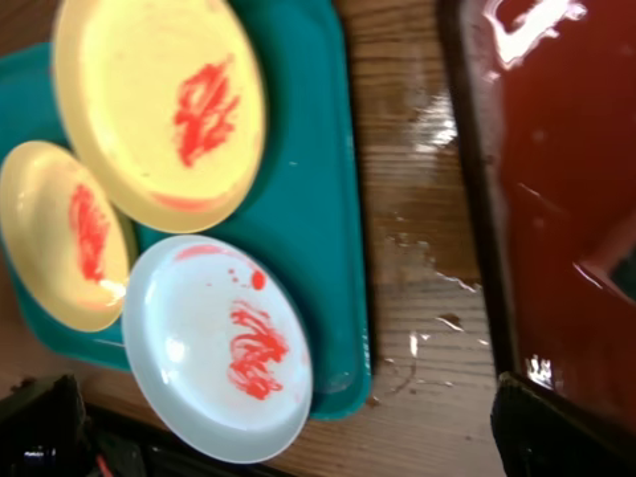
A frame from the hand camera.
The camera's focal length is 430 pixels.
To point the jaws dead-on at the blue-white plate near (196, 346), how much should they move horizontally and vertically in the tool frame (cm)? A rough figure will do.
left 8 centimetres, then down 17 centimetres

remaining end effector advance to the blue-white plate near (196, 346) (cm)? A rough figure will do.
23 centimetres

